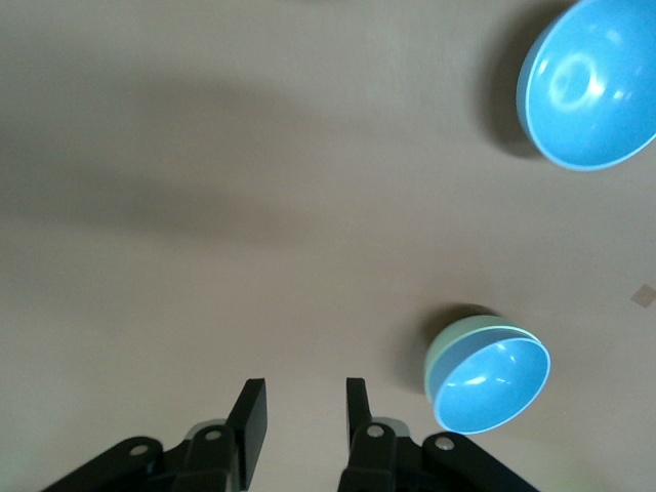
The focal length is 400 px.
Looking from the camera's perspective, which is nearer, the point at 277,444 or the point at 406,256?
the point at 406,256

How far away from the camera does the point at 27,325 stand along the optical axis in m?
0.415

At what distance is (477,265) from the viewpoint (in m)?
0.432

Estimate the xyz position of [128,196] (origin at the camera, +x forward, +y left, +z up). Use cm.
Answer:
(36.7, 18.8, 5.0)

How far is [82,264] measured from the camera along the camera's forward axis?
392 millimetres

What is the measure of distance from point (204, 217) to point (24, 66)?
0.598ft

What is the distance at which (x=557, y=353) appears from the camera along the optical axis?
1.627ft

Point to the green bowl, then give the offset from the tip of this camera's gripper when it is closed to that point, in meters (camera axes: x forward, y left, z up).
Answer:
[444,347], offset (0.246, -0.128, -0.039)

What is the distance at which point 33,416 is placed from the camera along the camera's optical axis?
18.38 inches

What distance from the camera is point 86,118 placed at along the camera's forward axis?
13.23 inches

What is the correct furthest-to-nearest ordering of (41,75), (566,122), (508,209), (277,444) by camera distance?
1. (277,444)
2. (508,209)
3. (566,122)
4. (41,75)

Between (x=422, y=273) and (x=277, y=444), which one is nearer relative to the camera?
(x=422, y=273)

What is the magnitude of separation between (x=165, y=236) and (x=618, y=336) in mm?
546

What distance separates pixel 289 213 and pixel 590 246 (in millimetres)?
331

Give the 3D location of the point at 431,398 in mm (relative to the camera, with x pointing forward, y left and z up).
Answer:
(418, -105, -156)

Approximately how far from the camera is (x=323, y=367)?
473 mm

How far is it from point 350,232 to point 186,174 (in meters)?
0.165

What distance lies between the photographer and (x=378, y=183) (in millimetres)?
383
